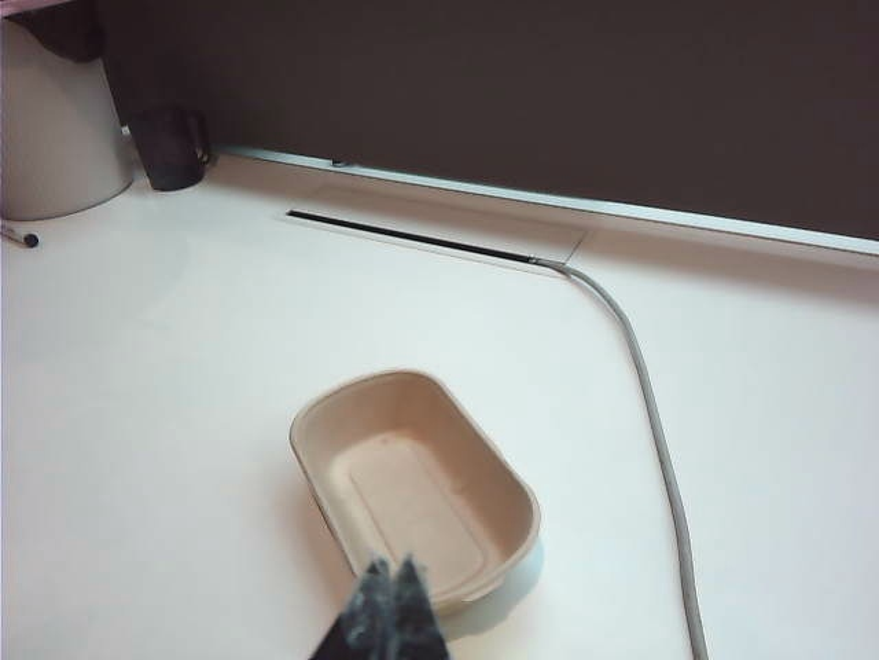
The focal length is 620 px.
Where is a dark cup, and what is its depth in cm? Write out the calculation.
Location: (169, 146)
Endpoints: (140, 158), (206, 136)
Size in the image = sqrt((206 - 140)^2 + (158 - 136)^2) = 70 px
Physical size ≈ 9.4 cm
Distance from the camera = focal length * physical size / size in the image = 620 * 9.4 / 70 = 83.3 cm
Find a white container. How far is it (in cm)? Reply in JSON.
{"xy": [55, 131], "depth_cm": 79.2}
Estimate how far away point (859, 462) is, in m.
0.427
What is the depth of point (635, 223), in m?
0.715
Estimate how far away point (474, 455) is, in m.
0.407
